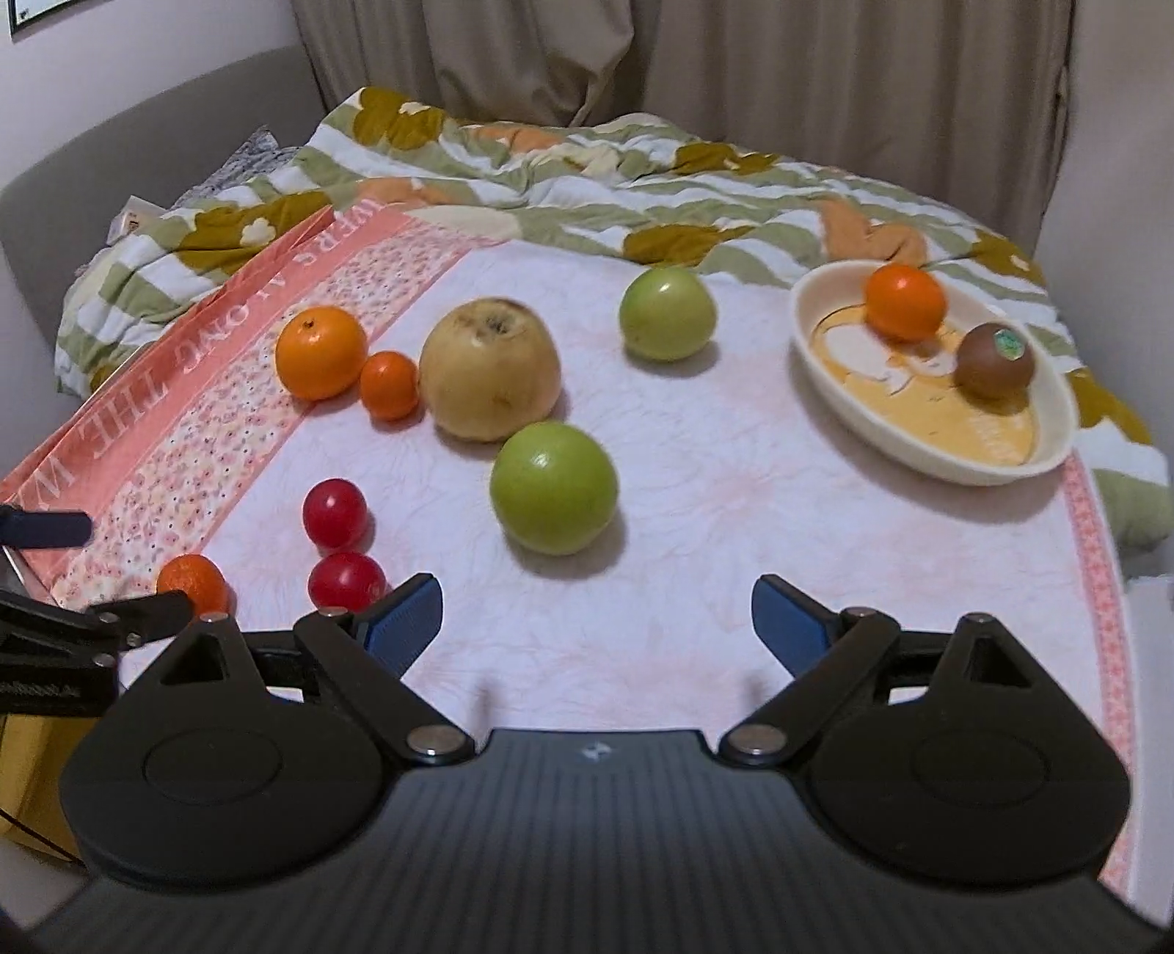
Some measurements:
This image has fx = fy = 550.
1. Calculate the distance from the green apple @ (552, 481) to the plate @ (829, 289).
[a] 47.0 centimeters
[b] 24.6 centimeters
[b] 24.6 centimeters
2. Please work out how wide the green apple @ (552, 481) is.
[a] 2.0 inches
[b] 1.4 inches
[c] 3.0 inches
[a] 2.0 inches
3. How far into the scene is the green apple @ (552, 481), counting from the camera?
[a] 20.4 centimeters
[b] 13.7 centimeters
[a] 20.4 centimeters
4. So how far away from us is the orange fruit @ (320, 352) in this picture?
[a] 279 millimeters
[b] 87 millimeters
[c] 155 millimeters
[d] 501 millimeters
[a] 279 millimeters
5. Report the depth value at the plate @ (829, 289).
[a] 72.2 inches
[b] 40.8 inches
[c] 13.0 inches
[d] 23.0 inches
[c] 13.0 inches
